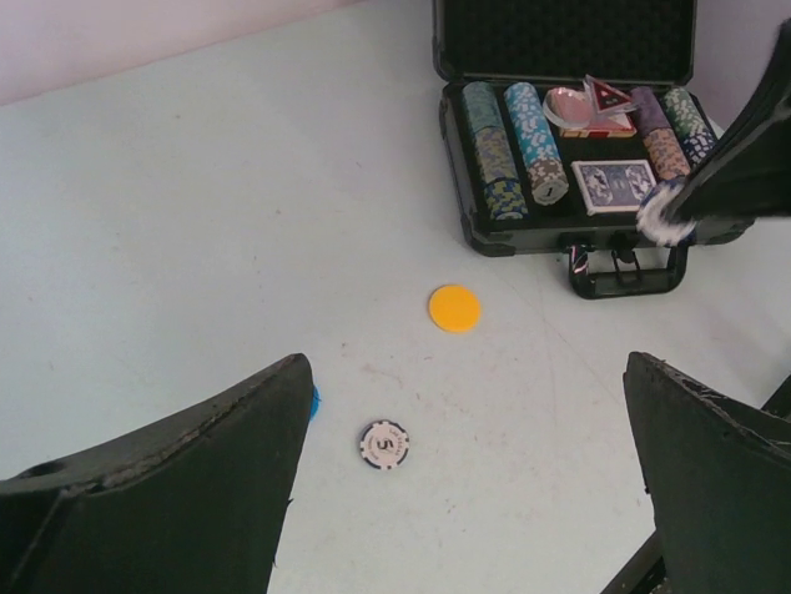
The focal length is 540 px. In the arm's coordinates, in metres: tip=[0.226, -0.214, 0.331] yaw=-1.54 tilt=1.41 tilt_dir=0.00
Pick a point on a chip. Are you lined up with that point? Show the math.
Chip: at (383, 439)
Spot straight below the gripper: (388, 525)
Offset right in the image ≈ -0.009 m
Offset up in the image ≈ 0.066 m
Image right, in the arm's axes = (cos(yaw), sin(yaw)) = (cos(-1.54), sin(-1.54)) = (0.031, -1.000)
Image up, in the arm's axes = (-sin(yaw), cos(yaw)) = (1.000, 0.031)
Move = offset right × image right + offset up × image up = -0.009 × (0.031, -1.000) + 0.066 × (1.000, 0.031) = (0.066, 0.011) m
Target = tip + move = (0.226, -0.214) + (0.066, 0.011) = (0.292, -0.203) m
Distance to move = √(0.066² + 0.011²) = 0.067 m
Lined up (within 0.02 m)? 0.067 ≥ 0.02, so no
